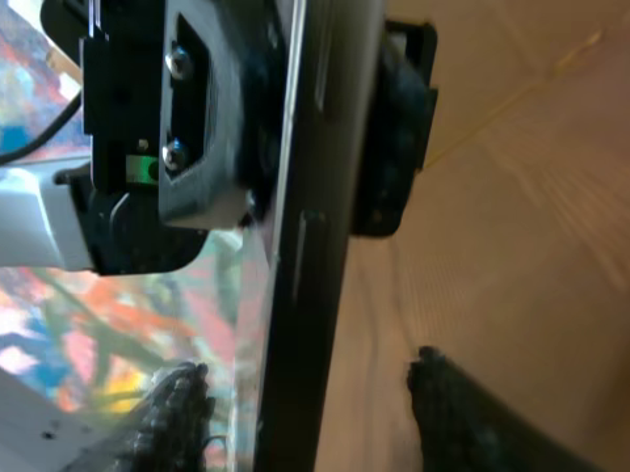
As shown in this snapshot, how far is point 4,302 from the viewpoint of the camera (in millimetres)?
1078

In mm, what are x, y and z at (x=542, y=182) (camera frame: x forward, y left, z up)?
(497, -260, 61)

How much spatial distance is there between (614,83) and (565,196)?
198 millimetres

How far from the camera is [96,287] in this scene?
102.1 centimetres

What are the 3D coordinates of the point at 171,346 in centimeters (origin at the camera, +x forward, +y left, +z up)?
(108.4, 37.3, -28.7)

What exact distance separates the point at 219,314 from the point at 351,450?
0.650 metres

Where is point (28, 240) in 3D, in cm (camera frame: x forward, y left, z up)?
(20.9, 14.7, -0.2)

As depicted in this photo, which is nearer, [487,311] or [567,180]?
[487,311]

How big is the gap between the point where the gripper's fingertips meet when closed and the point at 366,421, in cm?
37.5

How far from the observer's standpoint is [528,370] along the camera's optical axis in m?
0.344

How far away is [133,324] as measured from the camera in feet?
3.487

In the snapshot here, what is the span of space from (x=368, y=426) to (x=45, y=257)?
13.29 inches

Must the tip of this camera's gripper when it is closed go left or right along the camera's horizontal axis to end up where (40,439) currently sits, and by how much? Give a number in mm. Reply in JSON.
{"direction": "left", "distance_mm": 196}

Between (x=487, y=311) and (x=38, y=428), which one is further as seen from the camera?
(x=487, y=311)

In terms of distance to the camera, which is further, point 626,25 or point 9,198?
point 626,25

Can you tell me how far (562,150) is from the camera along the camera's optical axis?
0.515 meters

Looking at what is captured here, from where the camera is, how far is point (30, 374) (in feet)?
3.960

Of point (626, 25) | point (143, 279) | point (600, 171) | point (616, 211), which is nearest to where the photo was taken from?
point (616, 211)

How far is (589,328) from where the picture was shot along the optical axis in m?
0.331

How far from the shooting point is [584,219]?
41.3 centimetres

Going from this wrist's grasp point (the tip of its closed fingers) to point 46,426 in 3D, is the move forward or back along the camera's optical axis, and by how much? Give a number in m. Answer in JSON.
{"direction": "forward", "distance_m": 0.214}

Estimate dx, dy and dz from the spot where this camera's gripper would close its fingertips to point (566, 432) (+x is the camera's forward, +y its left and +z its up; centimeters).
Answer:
(19.6, -17.2, -9.7)

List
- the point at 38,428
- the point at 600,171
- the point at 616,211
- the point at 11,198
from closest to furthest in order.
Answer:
1. the point at 11,198
2. the point at 38,428
3. the point at 616,211
4. the point at 600,171

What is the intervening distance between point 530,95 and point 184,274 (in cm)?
76.7

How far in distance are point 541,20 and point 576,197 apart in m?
0.360

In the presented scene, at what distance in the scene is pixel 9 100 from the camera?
810mm

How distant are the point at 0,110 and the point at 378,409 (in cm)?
90.9
